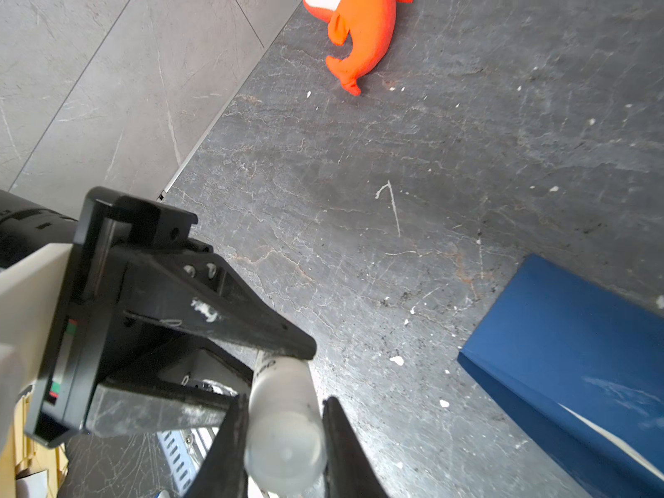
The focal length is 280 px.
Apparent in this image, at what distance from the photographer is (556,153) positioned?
313mm

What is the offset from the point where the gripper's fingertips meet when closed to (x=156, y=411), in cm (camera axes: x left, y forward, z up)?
(5.1, 0.4, -0.8)

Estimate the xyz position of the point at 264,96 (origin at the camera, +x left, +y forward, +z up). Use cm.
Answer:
(12.1, 47.6, 24.9)

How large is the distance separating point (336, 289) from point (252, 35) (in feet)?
1.706

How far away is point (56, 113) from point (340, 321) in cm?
54.1

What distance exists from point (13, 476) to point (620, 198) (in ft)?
3.037

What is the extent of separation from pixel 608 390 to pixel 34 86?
0.747m

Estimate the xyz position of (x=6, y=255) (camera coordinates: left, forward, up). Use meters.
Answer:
(0.153, 0.109, -0.003)

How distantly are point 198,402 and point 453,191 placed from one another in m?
0.317

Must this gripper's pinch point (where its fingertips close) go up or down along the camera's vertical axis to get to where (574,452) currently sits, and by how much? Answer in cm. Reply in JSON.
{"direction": "down", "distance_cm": 9.4}

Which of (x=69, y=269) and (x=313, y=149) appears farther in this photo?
(x=313, y=149)

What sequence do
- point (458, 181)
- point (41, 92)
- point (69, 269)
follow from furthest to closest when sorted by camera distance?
point (41, 92) > point (458, 181) > point (69, 269)

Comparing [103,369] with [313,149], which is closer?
[103,369]

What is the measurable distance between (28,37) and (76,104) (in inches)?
3.61

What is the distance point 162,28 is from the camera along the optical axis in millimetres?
434

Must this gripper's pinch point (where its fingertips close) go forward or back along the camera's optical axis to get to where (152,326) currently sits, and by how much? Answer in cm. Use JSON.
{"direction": "forward", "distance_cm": 2.5}

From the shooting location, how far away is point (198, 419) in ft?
0.335

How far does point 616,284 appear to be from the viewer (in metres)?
0.275

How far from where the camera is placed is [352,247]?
0.356 meters

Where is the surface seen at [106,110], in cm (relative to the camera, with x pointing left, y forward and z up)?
(39.7, 43.5, 23.0)

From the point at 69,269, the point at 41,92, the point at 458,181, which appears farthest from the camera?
the point at 41,92

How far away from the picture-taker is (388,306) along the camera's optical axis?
1.067 ft

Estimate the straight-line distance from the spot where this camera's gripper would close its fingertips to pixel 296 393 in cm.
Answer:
1.2

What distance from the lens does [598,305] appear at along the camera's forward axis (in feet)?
0.897

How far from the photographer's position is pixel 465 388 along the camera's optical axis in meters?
0.286

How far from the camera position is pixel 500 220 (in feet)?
1.026
